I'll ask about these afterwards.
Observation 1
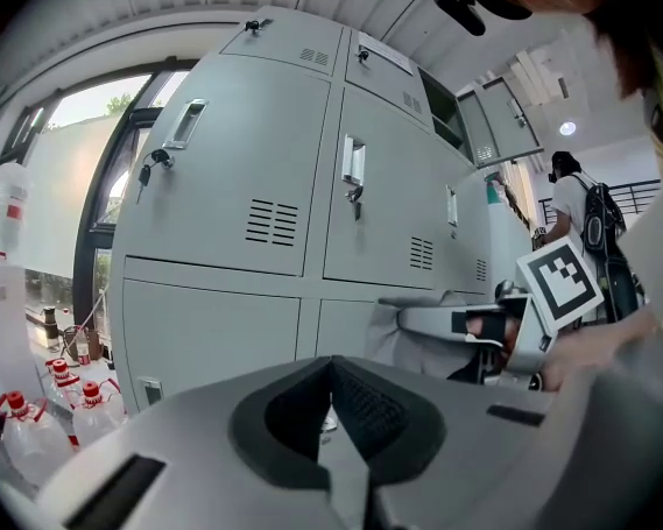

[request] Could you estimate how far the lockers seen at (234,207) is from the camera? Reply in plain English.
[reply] I'd estimate 8.5 inches.
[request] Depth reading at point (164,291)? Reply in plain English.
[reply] It's 6.9 inches away.
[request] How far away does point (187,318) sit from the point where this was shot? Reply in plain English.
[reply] The depth is 7.3 inches.
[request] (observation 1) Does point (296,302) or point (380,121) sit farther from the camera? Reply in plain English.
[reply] The farther one is point (380,121).
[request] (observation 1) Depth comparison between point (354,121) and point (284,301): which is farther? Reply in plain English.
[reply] Point (354,121) is farther.
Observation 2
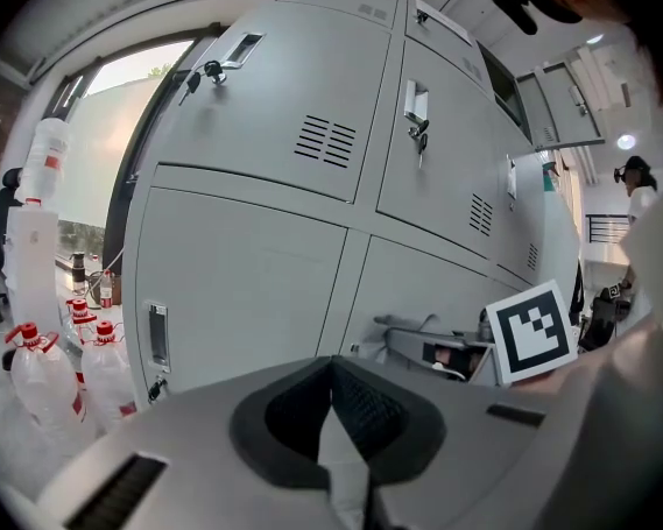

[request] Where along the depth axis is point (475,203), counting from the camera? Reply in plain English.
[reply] 10.0 inches, roughly.
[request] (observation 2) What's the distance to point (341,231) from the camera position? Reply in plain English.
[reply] It's roughly 8.2 inches from the lens.
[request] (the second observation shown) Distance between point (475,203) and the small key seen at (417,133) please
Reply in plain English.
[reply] Somewhere around 6.4 inches.
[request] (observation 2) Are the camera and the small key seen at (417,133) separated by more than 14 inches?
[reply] No.
